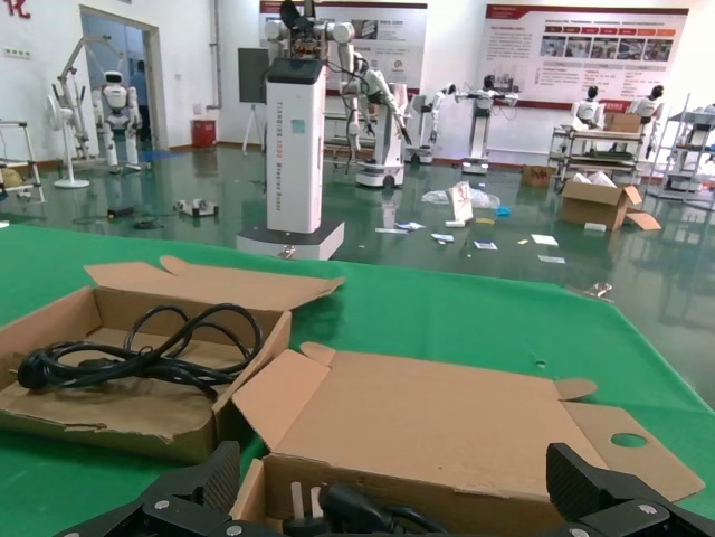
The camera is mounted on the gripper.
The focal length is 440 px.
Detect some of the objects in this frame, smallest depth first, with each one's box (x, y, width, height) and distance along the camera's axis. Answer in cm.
open cardboard box: [232, 343, 472, 194], 33.0 cm
open cardboard box: [0, 256, 343, 206], 38.8 cm
black power plug: [17, 349, 31, 40], 40.1 cm
black power cable: [18, 303, 246, 95], 40.3 cm
white mobile robot: [237, 0, 117, 260], 234.1 cm
open cardboard box: [560, 180, 100, 50], 439.7 cm
white standing fan: [46, 95, 43, 93], 484.6 cm
clear plastic bag: [421, 189, 81, 20], 501.7 cm
white humanoid robot: [341, 53, 69, 135], 523.3 cm
white humanoid robot: [92, 72, 50, 101], 545.9 cm
white humanoid robot: [628, 85, 37, 74], 581.4 cm
white humanoid robot: [572, 86, 32, 44], 610.4 cm
white humanoid robot: [456, 75, 62, 100], 652.9 cm
white humanoid robot: [407, 84, 50, 80], 659.2 cm
red box: [192, 120, 24, 28], 685.8 cm

